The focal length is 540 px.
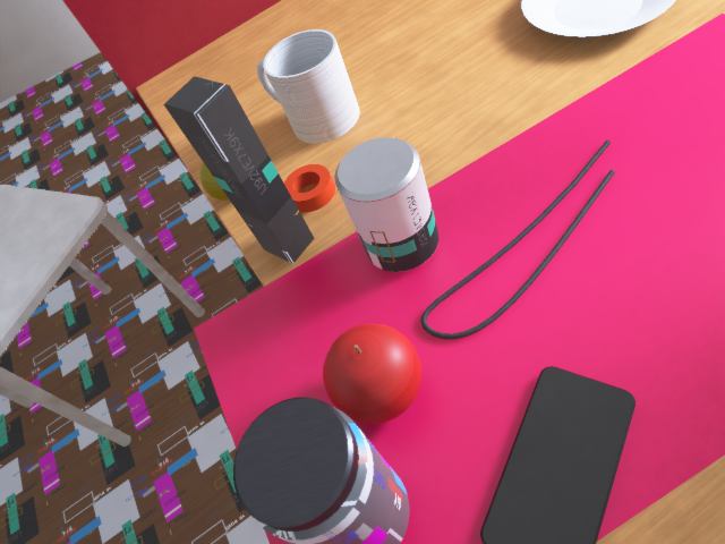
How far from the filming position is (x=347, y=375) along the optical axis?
0.39 m

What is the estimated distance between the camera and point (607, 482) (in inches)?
14.19

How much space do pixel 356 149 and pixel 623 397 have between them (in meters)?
0.29

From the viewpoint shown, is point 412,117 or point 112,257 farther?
point 112,257

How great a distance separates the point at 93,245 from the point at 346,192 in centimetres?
166.2

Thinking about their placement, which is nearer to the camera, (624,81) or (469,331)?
(469,331)

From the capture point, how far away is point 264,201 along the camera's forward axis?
49.5 cm

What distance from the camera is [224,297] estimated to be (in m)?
1.53

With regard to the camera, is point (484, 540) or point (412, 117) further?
point (412, 117)

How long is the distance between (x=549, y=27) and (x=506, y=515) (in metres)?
0.55

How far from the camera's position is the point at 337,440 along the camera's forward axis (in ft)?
0.95

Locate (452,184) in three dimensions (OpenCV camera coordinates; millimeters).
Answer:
(95, -92, 564)

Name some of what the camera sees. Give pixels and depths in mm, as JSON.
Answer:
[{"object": "jar", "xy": [317, 478], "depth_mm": 280}, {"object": "mug", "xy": [314, 91], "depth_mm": 604}, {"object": "box", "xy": [240, 164], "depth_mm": 458}, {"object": "can", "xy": [389, 203], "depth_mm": 436}]

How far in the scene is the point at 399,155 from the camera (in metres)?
0.45

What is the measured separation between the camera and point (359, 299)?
512 mm

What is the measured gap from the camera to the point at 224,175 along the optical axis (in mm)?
474

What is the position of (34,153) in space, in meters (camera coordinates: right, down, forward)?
(-1.411, -0.509, 2.308)

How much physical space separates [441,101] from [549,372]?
14.54 inches
